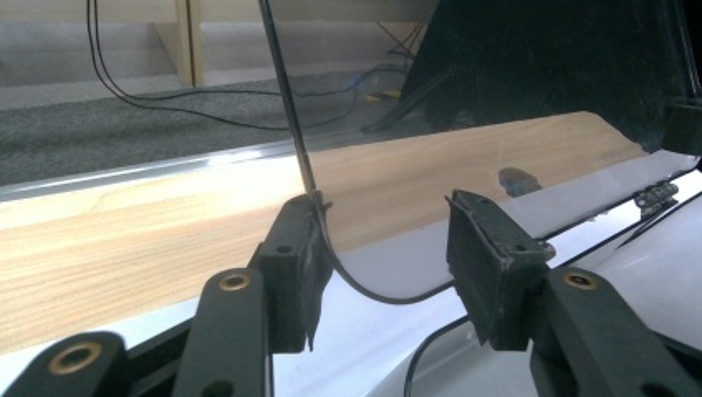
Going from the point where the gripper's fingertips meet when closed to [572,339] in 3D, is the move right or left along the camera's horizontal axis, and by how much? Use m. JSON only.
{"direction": "right", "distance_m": 0.025}

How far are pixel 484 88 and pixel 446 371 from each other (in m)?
0.142

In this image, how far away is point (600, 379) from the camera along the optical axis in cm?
4.9

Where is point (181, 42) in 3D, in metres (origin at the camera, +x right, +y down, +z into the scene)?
(-0.550, -0.508, 1.154)

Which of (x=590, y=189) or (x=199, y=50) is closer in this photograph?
(x=590, y=189)

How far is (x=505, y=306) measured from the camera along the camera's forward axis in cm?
7.2

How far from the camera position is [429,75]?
140 millimetres

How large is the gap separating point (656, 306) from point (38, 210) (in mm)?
408

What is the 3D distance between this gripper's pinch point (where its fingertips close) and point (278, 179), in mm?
162

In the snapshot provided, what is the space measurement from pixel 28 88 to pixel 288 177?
1301 millimetres

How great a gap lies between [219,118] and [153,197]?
108.7 cm

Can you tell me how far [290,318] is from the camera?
7.6 cm

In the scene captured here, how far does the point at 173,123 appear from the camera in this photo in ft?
3.793

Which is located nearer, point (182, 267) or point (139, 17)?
point (182, 267)

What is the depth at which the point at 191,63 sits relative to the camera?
1.222 meters

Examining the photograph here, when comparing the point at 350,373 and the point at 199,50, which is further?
the point at 199,50

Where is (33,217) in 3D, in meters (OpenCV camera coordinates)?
(-0.181, 0.010, 0.203)

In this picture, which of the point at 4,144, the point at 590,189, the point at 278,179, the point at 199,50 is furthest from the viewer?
the point at 199,50

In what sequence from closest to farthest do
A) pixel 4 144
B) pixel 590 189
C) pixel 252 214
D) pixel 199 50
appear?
pixel 590 189
pixel 252 214
pixel 4 144
pixel 199 50

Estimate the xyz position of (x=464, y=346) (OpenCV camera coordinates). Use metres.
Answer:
(0.062, 0.081, 0.197)

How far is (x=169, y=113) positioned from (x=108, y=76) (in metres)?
0.258

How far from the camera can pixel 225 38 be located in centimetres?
153.6

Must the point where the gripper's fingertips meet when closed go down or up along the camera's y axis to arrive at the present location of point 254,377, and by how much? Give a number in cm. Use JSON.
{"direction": "down", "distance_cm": 1.7}

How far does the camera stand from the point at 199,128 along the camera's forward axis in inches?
46.22

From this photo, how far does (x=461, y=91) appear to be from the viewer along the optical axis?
0.150 meters

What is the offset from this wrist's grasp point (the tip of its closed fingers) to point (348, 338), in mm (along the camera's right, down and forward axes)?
(-11, 64, 70)

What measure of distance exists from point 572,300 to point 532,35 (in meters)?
0.155
